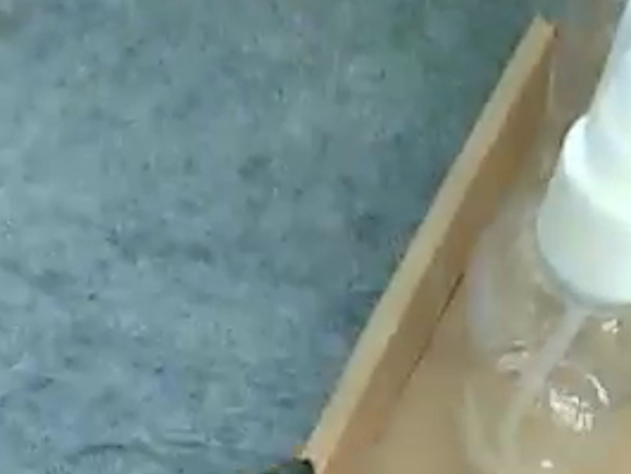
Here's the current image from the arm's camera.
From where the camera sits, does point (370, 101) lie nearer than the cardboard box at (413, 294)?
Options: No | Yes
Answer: No
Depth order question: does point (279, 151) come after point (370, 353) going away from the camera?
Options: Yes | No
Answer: Yes
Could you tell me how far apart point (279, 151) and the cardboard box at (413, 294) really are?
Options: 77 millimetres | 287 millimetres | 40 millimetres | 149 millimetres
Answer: 77 millimetres
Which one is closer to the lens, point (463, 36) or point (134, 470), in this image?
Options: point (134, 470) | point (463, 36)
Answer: point (134, 470)
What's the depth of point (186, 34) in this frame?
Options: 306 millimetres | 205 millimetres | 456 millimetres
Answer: 306 millimetres
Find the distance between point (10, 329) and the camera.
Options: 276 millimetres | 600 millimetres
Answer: 276 millimetres
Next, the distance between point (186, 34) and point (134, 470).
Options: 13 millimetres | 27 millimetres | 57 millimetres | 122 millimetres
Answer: 122 millimetres
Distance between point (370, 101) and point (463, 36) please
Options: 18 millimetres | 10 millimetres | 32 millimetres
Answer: 32 millimetres
